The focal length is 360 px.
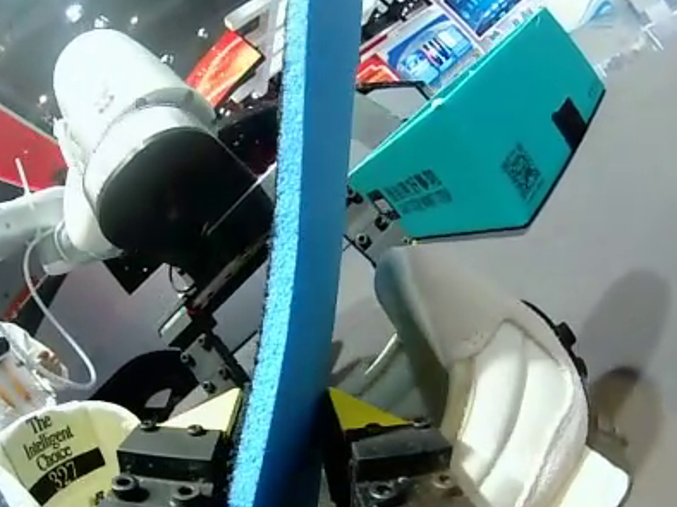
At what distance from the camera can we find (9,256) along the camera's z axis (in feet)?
1.406

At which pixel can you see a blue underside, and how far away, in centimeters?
(286, 260), 7.7 centimeters

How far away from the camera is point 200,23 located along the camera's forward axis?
5497mm

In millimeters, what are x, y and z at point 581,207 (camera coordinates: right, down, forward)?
(212, -40, 262)

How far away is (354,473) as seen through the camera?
7.2 centimetres

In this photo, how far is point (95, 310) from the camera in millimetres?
2237

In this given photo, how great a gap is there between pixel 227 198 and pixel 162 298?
2516 mm

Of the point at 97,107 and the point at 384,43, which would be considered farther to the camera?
the point at 384,43

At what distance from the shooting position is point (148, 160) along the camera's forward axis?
125mm

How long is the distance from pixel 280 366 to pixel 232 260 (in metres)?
0.125

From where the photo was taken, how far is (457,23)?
6269mm

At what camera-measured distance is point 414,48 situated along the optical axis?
6726 millimetres

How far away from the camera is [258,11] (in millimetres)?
5881

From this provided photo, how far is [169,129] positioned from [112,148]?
0.088 ft

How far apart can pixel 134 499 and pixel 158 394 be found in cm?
270.4

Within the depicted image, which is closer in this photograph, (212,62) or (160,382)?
(160,382)

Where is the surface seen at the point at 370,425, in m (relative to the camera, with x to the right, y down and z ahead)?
(0.009, 0.044, 0.087)

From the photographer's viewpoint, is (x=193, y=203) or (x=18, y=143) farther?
(x=18, y=143)
